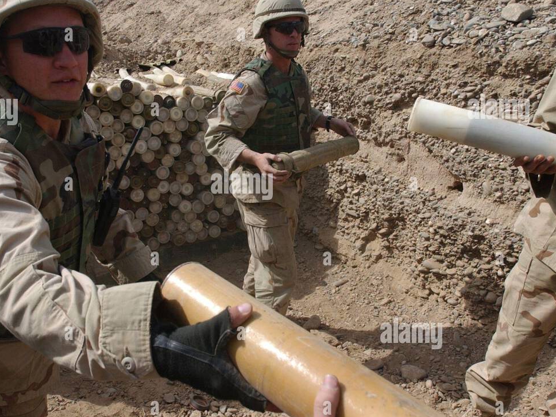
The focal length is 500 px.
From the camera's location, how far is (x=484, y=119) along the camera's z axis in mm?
2693

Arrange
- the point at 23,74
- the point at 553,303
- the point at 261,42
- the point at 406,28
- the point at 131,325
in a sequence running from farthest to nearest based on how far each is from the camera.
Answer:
the point at 261,42, the point at 406,28, the point at 553,303, the point at 23,74, the point at 131,325

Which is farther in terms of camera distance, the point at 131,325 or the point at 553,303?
the point at 553,303

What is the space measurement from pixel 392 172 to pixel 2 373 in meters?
4.51

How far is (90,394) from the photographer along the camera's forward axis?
158 inches

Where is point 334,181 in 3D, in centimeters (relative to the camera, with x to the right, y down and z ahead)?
(69, -33, 630)

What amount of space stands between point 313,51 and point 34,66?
17.6 feet

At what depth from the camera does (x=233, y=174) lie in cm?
430

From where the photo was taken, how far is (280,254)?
4.21 metres

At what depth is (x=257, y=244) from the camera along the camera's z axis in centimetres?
425

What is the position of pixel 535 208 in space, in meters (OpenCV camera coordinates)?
(1.56, 0.00, 3.17)

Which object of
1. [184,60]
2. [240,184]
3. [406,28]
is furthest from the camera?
[184,60]

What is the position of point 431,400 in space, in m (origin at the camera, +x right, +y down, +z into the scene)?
(1.18, 1.49, 3.98)

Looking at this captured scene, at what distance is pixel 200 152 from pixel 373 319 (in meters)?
2.70

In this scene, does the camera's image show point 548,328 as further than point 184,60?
No

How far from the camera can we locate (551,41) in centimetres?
466

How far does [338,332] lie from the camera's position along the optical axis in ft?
16.1

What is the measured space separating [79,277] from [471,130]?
2117 millimetres

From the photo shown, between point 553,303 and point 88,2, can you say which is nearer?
point 88,2

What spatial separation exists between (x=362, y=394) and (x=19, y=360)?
1.46m

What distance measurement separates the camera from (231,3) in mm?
10856

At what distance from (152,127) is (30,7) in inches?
154

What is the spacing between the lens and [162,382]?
4151mm
